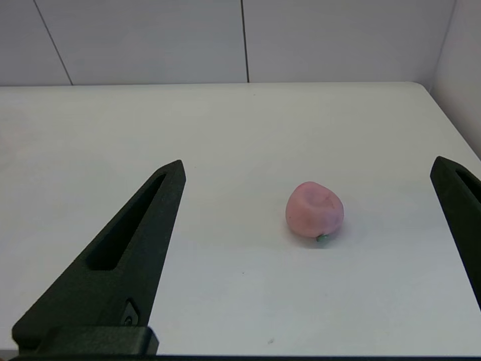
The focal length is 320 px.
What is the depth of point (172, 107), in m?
0.616
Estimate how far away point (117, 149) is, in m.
0.503
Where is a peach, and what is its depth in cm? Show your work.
Position in the image: (313, 206)
Edges: (288, 199), (340, 225)
Apparent size = sqrt((340 - 288)^2 + (225 - 199)^2) = 58 px
Real size: about 5.8 cm
Distance from the camera = focal length * real size / apparent size = 320 * 5.8 / 58 = 32.0 cm
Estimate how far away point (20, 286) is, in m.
0.310
